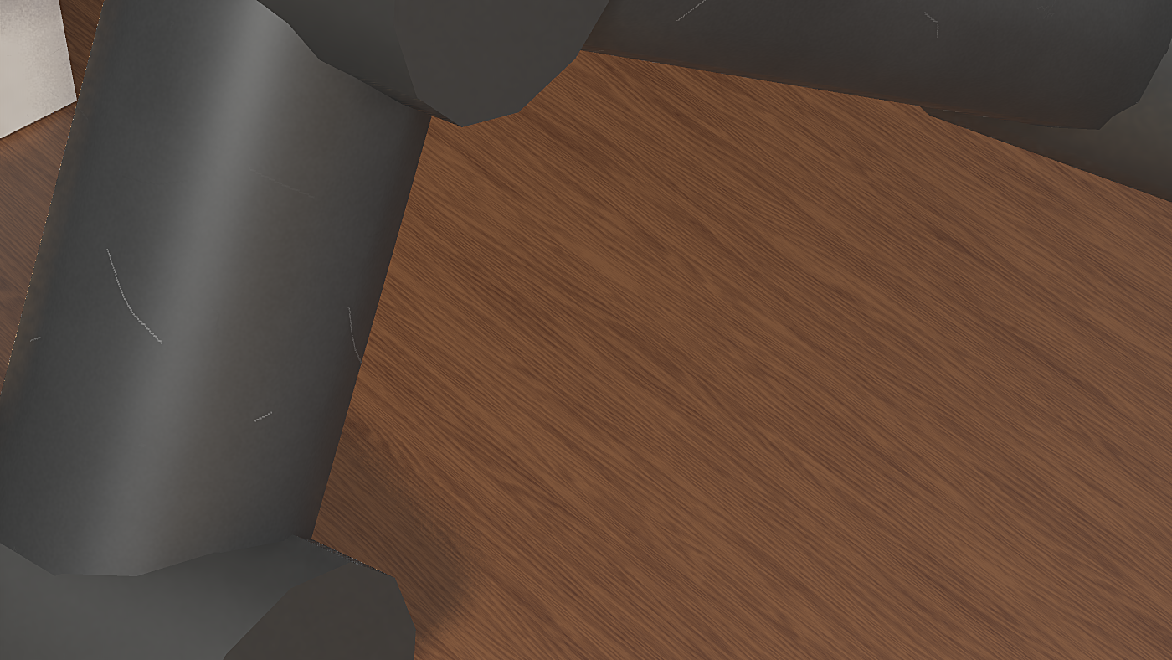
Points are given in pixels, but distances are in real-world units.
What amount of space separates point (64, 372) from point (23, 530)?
0.093 ft

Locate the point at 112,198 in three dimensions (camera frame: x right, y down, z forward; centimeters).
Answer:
(-7.8, -2.2, 55.4)

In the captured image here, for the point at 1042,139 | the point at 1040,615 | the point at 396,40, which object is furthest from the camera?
the point at 1040,615

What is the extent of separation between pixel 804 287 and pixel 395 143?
1.780 m

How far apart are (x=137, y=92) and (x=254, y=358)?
0.157 ft

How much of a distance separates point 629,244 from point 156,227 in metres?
1.827

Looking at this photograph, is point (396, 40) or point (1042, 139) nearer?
point (396, 40)

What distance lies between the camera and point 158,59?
21.59 inches

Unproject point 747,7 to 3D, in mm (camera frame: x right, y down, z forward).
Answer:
(29, -58, 609)

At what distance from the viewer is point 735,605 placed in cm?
210.5

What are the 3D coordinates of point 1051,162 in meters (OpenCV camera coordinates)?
(0.336, -0.120, 2.421)

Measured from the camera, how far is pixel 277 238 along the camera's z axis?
552 mm

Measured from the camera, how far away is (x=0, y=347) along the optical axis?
2.320 metres

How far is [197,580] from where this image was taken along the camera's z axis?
560 millimetres

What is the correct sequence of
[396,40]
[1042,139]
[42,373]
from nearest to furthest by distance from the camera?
[396,40] → [42,373] → [1042,139]

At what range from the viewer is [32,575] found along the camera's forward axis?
0.564 metres

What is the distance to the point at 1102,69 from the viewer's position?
68.3 centimetres

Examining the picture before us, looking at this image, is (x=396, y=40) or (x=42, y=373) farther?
(x=42, y=373)

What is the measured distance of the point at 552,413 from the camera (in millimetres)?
2245

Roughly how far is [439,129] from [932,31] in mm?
1849

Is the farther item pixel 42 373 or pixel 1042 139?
pixel 1042 139

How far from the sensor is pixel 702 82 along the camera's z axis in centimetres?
251.0

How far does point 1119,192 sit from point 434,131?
0.502 meters
